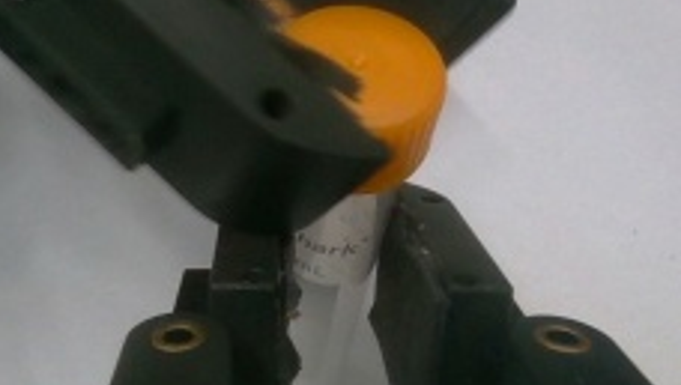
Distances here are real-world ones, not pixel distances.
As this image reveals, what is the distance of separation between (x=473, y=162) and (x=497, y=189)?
15mm

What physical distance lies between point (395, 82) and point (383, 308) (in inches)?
1.62

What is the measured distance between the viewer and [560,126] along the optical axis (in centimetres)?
28.6

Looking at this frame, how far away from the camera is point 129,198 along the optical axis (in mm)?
243

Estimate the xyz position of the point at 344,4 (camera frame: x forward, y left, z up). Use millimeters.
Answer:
(90, 0, 26)

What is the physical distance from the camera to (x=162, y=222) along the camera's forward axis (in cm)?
23.8

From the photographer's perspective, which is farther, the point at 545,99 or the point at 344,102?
the point at 545,99

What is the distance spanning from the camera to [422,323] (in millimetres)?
79

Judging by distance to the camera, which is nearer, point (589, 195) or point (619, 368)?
point (619, 368)

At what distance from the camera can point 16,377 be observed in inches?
7.79

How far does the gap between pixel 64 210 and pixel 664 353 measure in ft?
0.712

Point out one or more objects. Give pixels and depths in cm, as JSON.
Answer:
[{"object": "cap", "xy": [374, 94], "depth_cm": 6.9}]

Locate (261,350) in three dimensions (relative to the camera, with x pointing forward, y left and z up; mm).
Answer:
(75, 9, -18)

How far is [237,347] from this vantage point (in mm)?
75

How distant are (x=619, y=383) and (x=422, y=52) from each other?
0.041 meters

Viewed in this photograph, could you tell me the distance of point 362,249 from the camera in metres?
0.092

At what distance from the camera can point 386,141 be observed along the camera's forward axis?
0.228ft

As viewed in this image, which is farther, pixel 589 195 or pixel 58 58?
pixel 589 195
